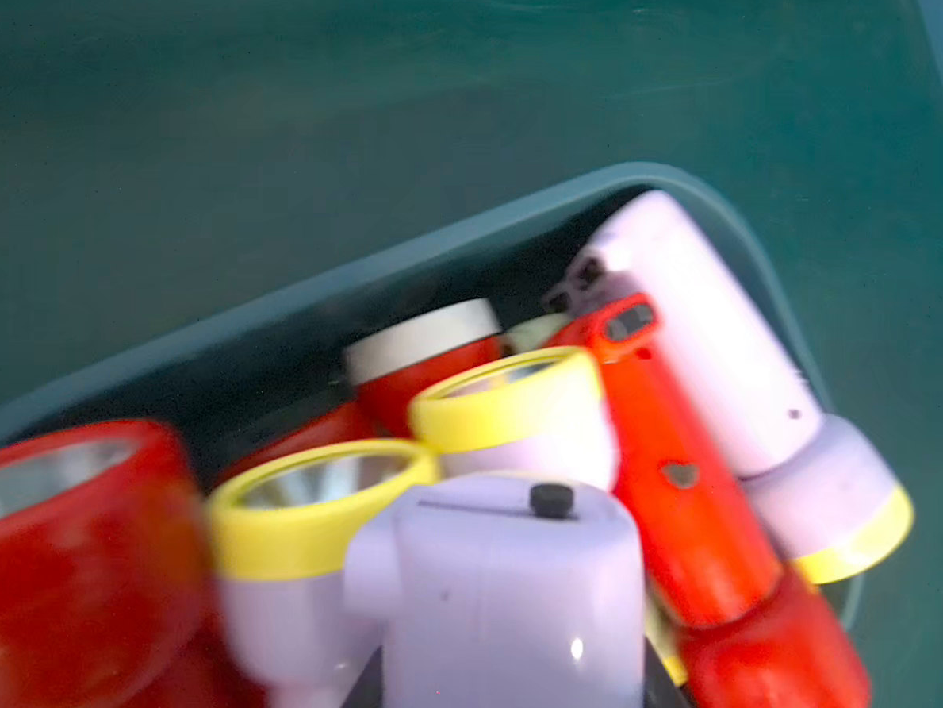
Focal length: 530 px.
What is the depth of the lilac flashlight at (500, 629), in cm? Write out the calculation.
Actual size ≈ 3.4 cm
Endpoints: (383, 629), (643, 629)
Size in the image = 643 - 383 = 260 px
Distance from the camera = focal length · actual size / size in the image = 530 · 3.4 / 260 = 6.9 cm
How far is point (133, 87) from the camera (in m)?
0.176
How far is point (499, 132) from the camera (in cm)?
22.5
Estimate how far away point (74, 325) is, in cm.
15.9
